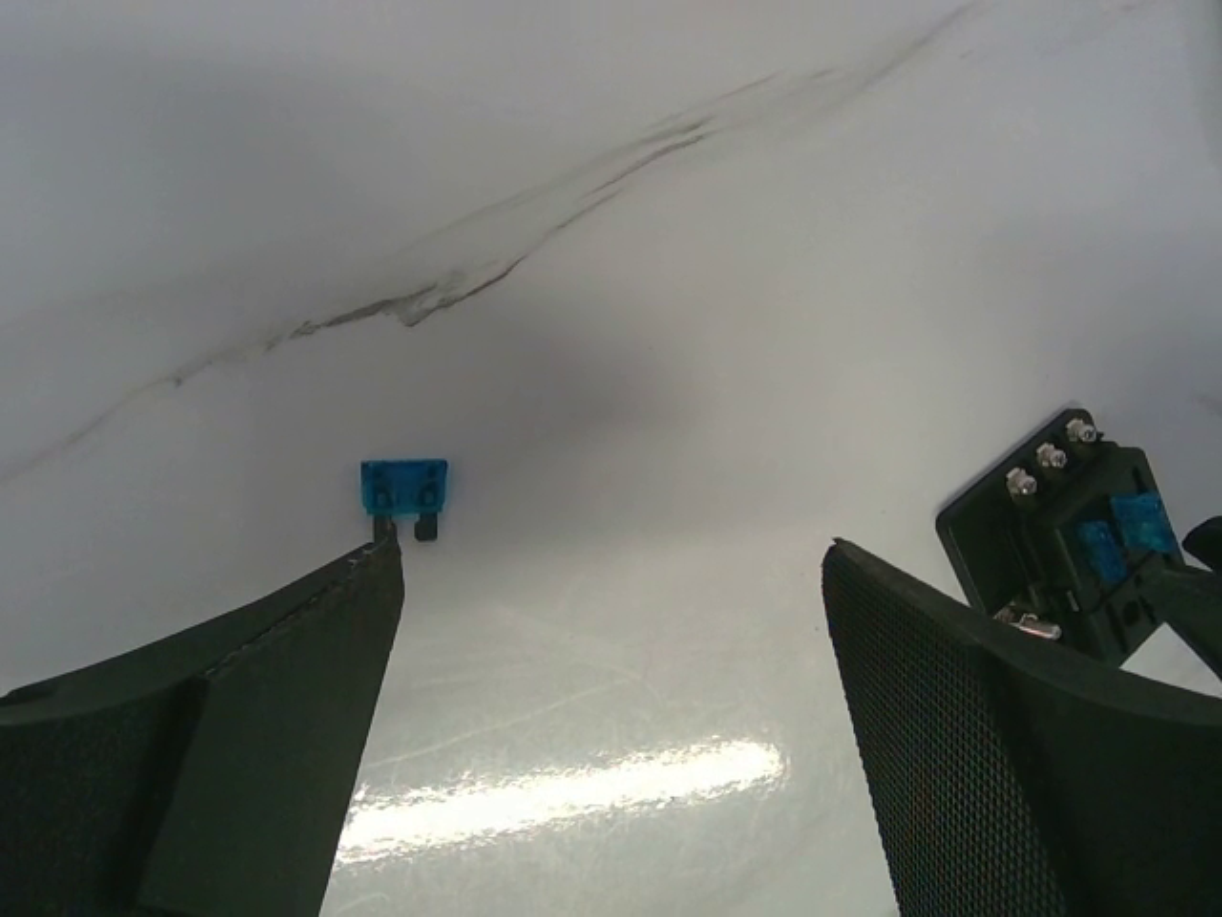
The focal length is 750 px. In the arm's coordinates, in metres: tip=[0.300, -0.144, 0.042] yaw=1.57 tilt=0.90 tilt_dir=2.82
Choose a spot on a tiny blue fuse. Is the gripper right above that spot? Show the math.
Tiny blue fuse: pixel (396, 488)
Spot straight below the gripper: (530, 530)
Offset right in the image ~ -0.032 m
Offset up in the image ~ 0.012 m
Image right, in the arm's axes = (cos(yaw), sin(yaw)) = (cos(1.57), sin(1.57)) = (0.001, 1.000)
Image up, in the arm's axes = (-sin(yaw), cos(yaw)) = (-1.000, 0.001)
Move = offset right * image right + offset up * image up = -0.032 * (0.001, 1.000) + 0.012 * (-1.000, 0.001) = (-0.012, -0.032) m
Goal = tip + move = (0.300, -0.144) + (-0.012, -0.032) = (0.288, -0.176) m
Length of the move = sqrt((-0.012)**2 + (-0.032)**2) = 0.034 m
Lined up (within 0.02 m)? 0.034 >= 0.02, so no
